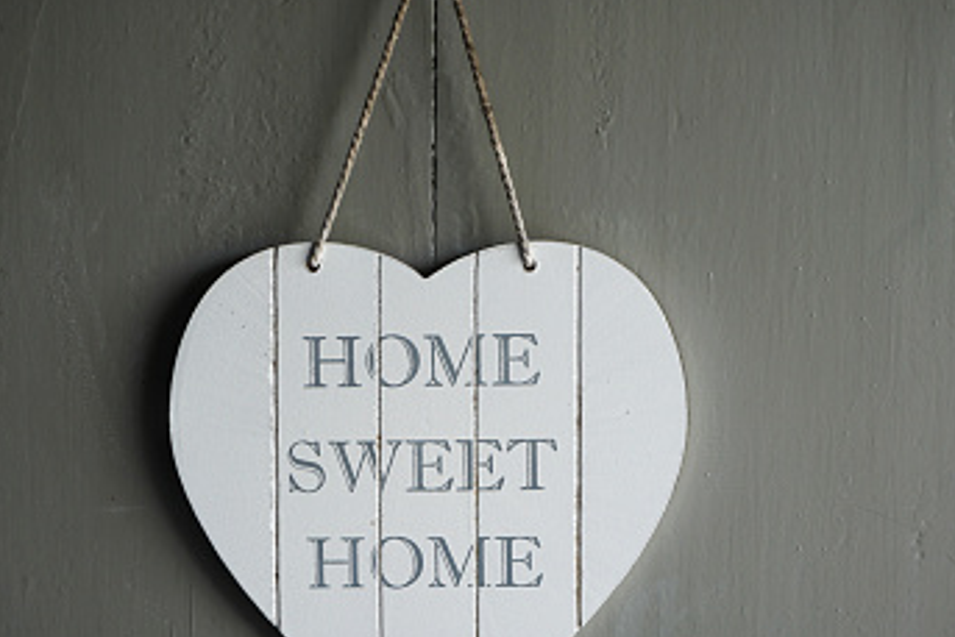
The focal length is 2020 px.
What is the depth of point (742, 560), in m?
0.883
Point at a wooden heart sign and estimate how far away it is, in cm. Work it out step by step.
Position in the image: (427, 460)
Opposite edges: (176, 460), (677, 454)
Span in the image = sqrt((677 - 176)**2 + (460 - 454)**2) = 501 px
Real span ~ 21.5 cm
Depth = focal length * real span / span in the image = 2020 * 21.5 / 501 = 86.7 cm
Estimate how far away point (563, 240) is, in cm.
87.8
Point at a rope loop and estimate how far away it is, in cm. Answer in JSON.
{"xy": [380, 82], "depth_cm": 85.6}
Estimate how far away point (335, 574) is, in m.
0.867
